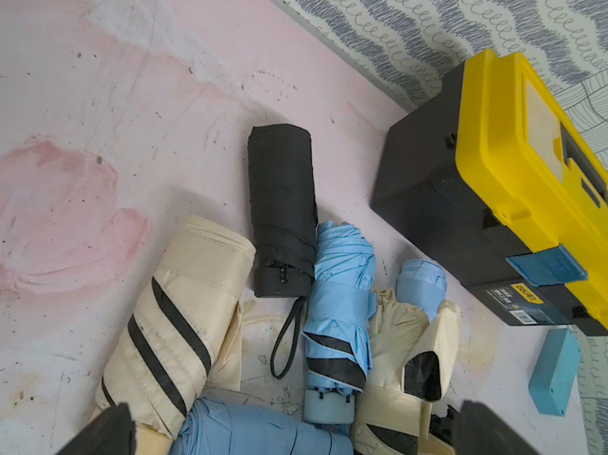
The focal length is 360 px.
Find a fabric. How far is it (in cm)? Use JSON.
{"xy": [178, 345], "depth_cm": 24.3}
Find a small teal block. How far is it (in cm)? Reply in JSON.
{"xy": [555, 372], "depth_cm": 57.0}
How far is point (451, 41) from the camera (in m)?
0.502
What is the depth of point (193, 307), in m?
0.253
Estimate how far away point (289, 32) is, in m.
0.456
